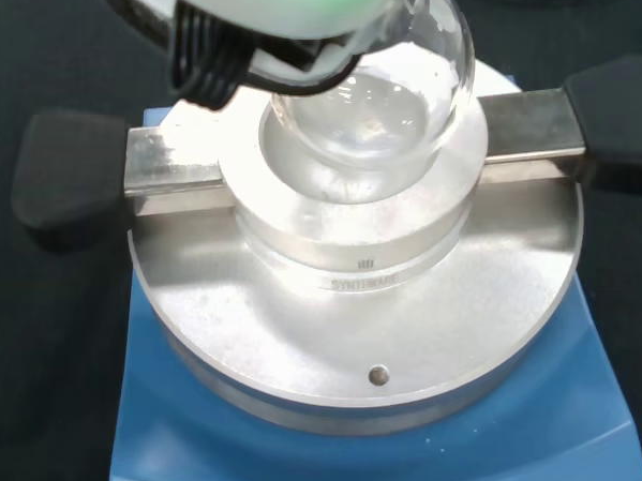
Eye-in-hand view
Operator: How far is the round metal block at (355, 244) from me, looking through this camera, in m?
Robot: 0.177 m
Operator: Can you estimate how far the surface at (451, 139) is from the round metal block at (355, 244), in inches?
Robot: 1.6 in
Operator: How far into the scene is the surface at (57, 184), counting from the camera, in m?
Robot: 0.189 m
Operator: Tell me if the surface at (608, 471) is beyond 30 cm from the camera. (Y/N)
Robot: N
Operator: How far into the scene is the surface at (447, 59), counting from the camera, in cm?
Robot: 16.3 cm
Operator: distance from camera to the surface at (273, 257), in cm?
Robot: 19.6 cm
